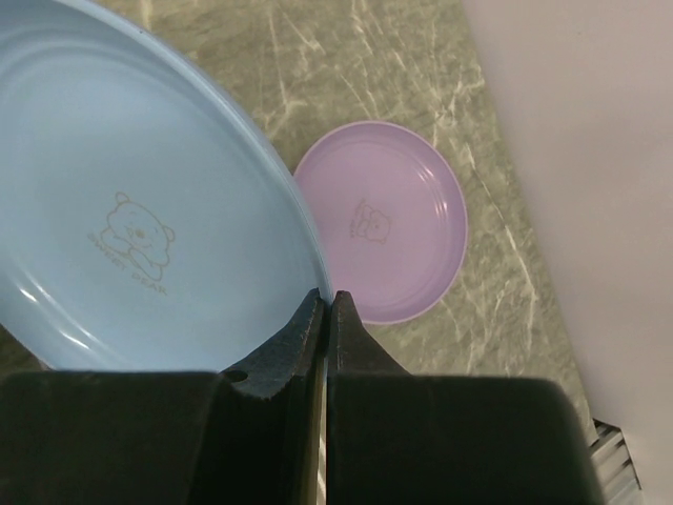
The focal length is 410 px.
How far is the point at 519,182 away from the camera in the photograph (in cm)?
52.4

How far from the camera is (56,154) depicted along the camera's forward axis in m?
0.17

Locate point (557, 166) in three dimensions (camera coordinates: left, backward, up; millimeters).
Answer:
(-253, -489, 100)

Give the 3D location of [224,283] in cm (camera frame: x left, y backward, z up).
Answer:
(5.3, -18.2, -1.4)

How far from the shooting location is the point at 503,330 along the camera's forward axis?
488 mm

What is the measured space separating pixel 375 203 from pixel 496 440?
405mm

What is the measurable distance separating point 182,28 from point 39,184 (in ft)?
0.84

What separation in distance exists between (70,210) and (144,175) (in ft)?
0.15

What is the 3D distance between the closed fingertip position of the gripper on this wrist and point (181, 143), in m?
0.08

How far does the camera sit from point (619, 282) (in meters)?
0.47

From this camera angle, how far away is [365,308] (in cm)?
41.8

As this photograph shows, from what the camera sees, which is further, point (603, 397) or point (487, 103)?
point (603, 397)

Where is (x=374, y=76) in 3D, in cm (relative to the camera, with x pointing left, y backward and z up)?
(-3.2, -44.2, 18.7)

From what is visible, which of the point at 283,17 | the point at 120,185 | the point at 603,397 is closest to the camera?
the point at 120,185

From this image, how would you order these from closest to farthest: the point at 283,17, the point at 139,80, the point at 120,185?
the point at 139,80 < the point at 120,185 < the point at 283,17

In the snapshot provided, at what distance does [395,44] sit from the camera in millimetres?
455

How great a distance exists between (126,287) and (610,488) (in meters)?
0.64

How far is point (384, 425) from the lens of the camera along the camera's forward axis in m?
0.03

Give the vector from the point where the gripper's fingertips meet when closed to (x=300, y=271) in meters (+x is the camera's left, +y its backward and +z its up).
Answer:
(0.012, -0.013, 0.010)

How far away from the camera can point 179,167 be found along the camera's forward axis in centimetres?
16.1

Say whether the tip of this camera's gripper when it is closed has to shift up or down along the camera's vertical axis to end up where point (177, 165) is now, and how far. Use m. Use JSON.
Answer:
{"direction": "up", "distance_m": 0.052}

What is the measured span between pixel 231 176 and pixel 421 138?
310 mm

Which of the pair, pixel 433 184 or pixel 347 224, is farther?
pixel 433 184

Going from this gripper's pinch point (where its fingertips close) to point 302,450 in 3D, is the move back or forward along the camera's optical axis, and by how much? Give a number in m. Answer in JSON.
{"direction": "back", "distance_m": 0.087}

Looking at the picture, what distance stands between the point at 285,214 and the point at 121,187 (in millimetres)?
75

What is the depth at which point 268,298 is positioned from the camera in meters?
0.18

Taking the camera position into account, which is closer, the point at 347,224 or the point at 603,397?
the point at 347,224
